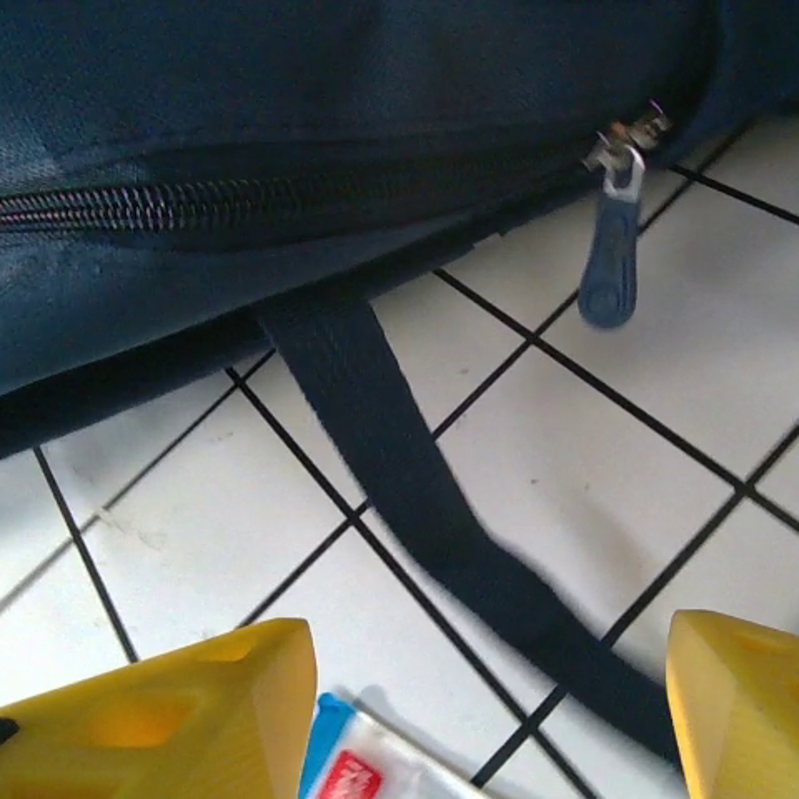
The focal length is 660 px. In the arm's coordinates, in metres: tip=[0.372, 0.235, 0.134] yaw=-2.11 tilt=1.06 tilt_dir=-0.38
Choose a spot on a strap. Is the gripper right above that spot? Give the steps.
Strap: pixel (390, 433)
Where the gripper would land: (604, 738)
Offset right in the picture ≈ -0.035 m
Offset up in the picture ≈ 0.062 m
Picture right, in the arm's axes = (cos(yaw), sin(yaw)) = (cos(-2.11), sin(-2.11)) = (-0.513, -0.858)
Picture up, in the arm's axes = (-sin(yaw), cos(yaw)) = (0.858, -0.513)
Move = offset right × picture right + offset up × picture up = -0.035 × (-0.513, -0.858) + 0.062 × (0.858, -0.513) = (0.071, -0.002) m
Target = tip + move = (0.372, 0.235) + (0.071, -0.002) = (0.443, 0.233) m
Length of the move = √(0.071² + (-0.002)²) = 0.071 m
Lined up (within 0.02 m)? 0.071 ≥ 0.02, so no
